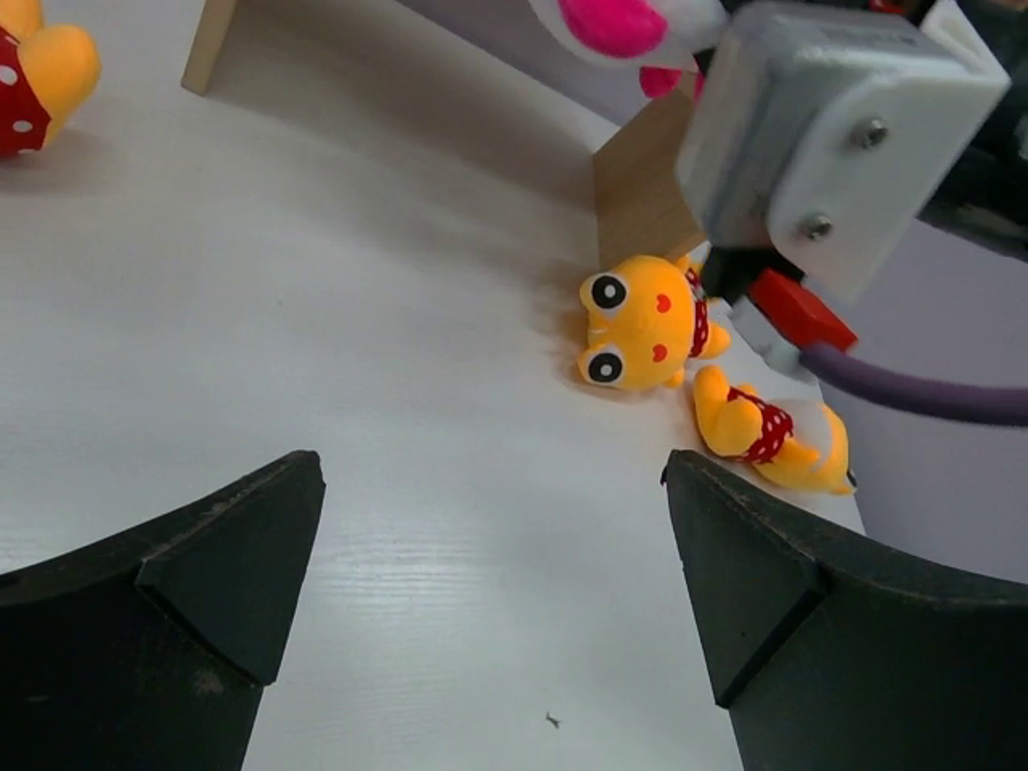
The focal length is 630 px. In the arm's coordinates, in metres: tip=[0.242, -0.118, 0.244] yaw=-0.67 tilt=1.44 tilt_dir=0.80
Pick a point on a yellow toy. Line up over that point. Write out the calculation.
Yellow toy: at (648, 314)
Where the gripper would land: (225, 615)
Offset right in the image ≈ 0.254 m
Offset up in the image ≈ 0.249 m
Image right, in the arm's axes = (cos(yaw), sin(yaw)) = (cos(-0.67), sin(-0.67)) = (0.784, -0.621)
Image up, in the arm's axes = (-sin(yaw), cos(yaw)) = (0.621, 0.784)
Move = offset right × image right + offset up × image up = 0.254 × (0.784, -0.621) + 0.249 × (0.621, 0.784) = (0.354, 0.037) m
Target = tip + move = (0.242, -0.118) + (0.354, 0.037) = (0.596, -0.081) m
Length of the move = √(0.354² + 0.037²) = 0.356 m
Lined up to begin with (within 0.02 m)? 0.356 ≥ 0.02, so no
